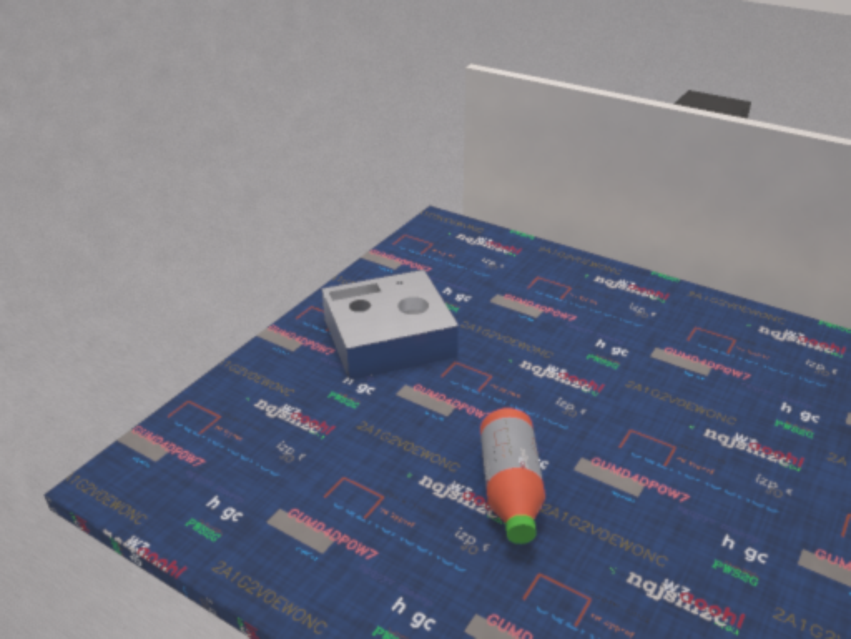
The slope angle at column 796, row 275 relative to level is 90 deg.
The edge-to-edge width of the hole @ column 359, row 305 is 3.1 centimeters.
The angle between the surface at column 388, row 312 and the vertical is 89 deg.
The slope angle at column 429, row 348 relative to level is 90 deg.
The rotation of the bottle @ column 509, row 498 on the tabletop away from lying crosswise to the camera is 89 deg.
